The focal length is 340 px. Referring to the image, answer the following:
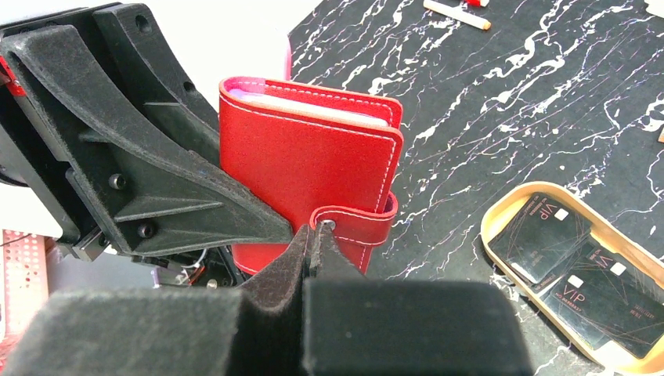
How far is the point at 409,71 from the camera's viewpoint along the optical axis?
53.0 cm

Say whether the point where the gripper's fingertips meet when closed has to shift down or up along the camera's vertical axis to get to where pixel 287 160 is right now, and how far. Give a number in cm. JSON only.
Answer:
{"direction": "up", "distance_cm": 3.0}

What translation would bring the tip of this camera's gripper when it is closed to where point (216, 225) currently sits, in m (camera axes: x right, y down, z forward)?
(-0.048, -0.001, 0.013)

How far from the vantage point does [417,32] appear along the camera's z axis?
550mm

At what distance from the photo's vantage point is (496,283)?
38.0 cm

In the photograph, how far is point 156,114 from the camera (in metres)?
0.157

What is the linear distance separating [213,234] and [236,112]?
6.8 centimetres

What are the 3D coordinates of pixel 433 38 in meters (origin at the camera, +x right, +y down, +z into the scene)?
(0.159, -0.241, 0.534)

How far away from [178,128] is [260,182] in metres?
0.050

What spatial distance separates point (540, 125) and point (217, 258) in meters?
0.504

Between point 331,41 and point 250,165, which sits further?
point 331,41

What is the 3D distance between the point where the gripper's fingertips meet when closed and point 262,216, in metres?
0.025

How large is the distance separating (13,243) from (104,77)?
2.736ft

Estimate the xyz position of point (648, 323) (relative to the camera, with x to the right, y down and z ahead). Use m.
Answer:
(0.292, 0.122, 0.311)

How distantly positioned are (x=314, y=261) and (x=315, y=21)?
2.174 feet

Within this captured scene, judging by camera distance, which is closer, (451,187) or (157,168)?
(157,168)

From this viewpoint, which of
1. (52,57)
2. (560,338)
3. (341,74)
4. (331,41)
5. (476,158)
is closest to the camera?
(52,57)

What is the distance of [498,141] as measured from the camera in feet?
1.427

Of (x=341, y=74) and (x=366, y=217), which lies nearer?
(x=366, y=217)

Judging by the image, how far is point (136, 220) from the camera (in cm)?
15.8

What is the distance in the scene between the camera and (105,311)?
0.104 ft

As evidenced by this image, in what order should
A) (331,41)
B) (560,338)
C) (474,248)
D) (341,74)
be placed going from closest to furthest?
(560,338)
(474,248)
(341,74)
(331,41)

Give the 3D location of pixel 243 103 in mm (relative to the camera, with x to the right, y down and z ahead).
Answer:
(-33, -33, 125)

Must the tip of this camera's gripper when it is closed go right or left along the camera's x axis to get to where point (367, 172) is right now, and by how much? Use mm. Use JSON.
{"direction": "right", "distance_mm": 21}

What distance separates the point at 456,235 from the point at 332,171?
32.4 cm

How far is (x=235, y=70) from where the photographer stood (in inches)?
15.72

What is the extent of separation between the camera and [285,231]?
0.157 meters
